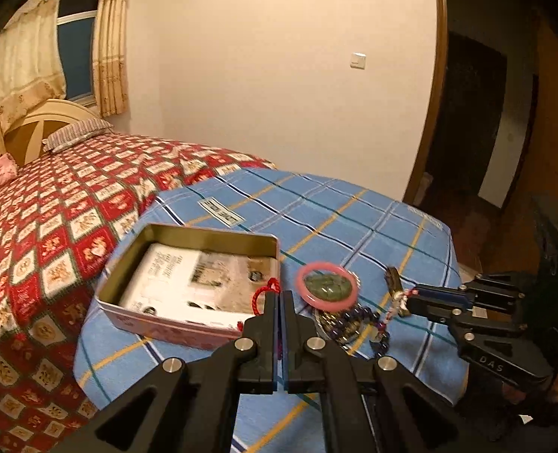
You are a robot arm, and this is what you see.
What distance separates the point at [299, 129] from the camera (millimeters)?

Roughly 1430 millimeters

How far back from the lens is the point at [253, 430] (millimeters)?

Roughly 138 millimeters

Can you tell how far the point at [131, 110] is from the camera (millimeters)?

Roughly 1780 millimeters

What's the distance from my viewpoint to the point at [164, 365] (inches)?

Roughly 2.3 inches

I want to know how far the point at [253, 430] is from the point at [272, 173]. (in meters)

Roughly 0.515 meters

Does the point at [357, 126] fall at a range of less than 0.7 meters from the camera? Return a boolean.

False

